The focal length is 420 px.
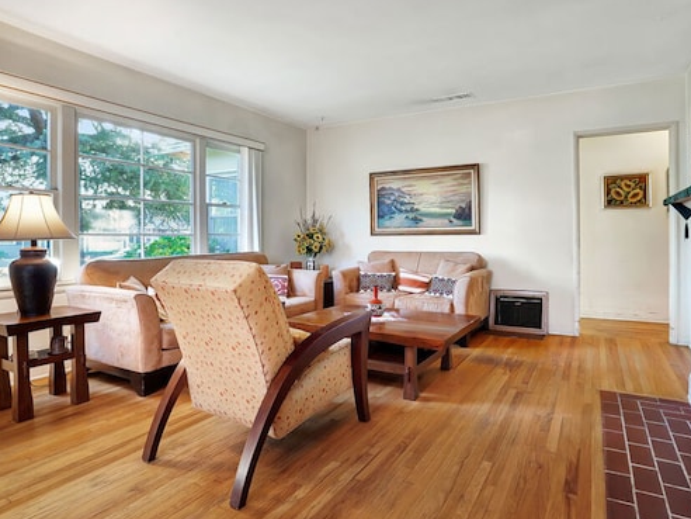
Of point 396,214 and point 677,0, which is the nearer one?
point 677,0

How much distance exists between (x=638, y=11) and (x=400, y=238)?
331 cm

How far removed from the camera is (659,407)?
2.50 metres

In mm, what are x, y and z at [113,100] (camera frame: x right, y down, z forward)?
(-2007, -1385, 3740)

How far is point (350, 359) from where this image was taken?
91.3 inches

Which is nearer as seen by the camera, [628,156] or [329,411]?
[329,411]

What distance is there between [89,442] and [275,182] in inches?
151

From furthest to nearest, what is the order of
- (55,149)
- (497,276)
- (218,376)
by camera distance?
(497,276), (55,149), (218,376)

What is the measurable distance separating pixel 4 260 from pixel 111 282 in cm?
71

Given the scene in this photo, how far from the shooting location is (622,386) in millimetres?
2882

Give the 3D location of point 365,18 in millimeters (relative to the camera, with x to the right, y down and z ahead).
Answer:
(150, -1692, 2901)

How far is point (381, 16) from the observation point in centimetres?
285

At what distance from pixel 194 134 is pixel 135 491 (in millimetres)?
3578

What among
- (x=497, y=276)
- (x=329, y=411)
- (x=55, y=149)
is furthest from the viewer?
(x=497, y=276)

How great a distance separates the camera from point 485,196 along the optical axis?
15.8ft

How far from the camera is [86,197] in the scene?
3672mm

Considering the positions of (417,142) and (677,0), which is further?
(417,142)

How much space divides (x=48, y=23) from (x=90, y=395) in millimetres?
2630

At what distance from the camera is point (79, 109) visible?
3.55 m

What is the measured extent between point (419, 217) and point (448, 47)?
2.27m

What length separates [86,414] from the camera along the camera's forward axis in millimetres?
2667

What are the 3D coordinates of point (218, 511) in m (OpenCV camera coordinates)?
(-0.48, 0.97, 1.67)

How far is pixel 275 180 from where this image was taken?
5.55 metres
